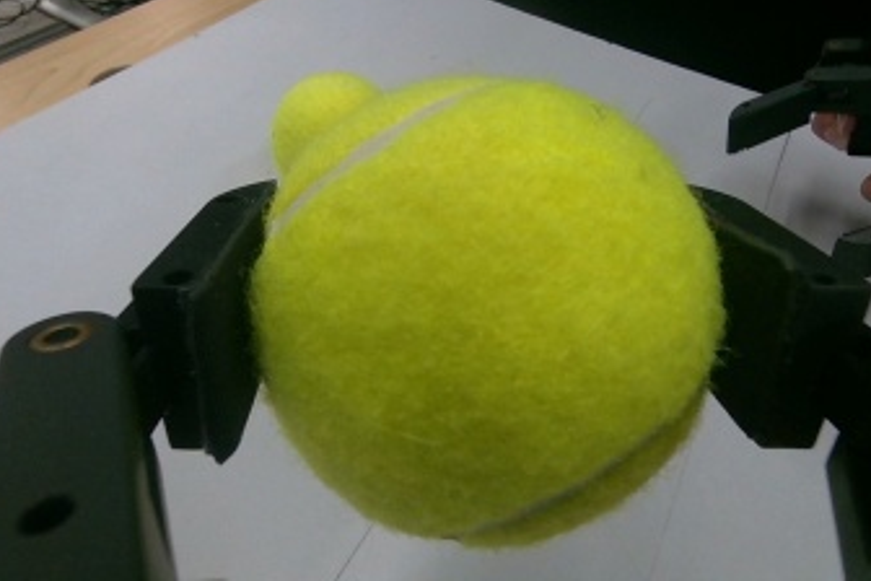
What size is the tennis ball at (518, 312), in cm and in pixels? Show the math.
Physical size ~ 6.9 cm
Edges: (252, 305), (721, 318)
Apparent size = sqrt((721 - 252)**2 + (318 - 305)**2) = 469 px
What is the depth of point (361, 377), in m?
0.07
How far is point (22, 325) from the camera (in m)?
0.24
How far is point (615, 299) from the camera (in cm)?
7.2
